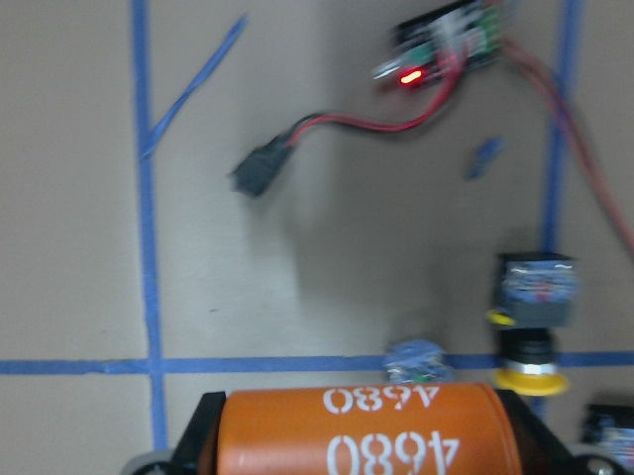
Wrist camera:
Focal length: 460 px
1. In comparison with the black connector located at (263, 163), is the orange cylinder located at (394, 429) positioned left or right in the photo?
right
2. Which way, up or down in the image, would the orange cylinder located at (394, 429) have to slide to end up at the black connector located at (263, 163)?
up
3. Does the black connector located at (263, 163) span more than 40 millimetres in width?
no
